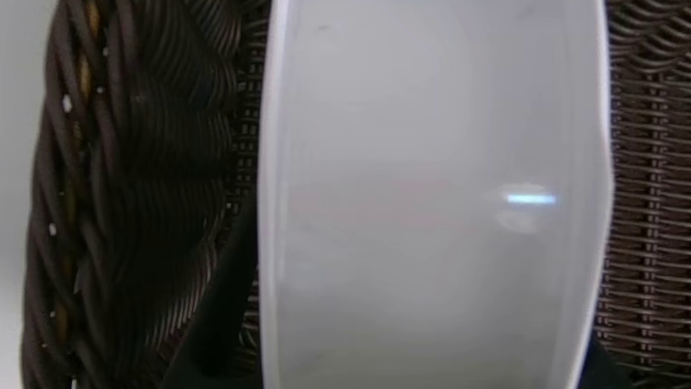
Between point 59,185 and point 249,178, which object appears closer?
point 59,185

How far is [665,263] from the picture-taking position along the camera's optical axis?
0.25 metres

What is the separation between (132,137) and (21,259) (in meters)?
0.11

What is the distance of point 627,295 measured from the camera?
0.25 metres

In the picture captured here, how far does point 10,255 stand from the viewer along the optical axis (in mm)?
202

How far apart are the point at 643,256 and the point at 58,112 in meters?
0.23

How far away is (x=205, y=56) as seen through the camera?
0.561ft

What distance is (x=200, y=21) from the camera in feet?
0.54

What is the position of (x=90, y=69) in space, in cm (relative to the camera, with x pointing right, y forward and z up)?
(-5.0, 11.3, 2.4)

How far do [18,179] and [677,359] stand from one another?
0.889 ft

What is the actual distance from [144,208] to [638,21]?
18.9 centimetres

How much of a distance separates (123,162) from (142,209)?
0.02 meters

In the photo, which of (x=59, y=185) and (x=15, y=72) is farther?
(x=15, y=72)

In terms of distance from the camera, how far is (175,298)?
0.533 feet

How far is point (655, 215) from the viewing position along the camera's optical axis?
0.25 metres

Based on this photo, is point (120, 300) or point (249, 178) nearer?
point (120, 300)

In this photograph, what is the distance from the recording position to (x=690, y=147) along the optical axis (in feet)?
0.84

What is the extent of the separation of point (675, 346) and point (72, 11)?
25.5 cm

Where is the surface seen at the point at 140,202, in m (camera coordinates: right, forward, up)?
(-0.046, 0.131, -0.002)

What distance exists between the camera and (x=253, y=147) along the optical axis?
215 millimetres

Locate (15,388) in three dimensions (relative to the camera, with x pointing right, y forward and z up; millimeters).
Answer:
(-117, 200, -69)
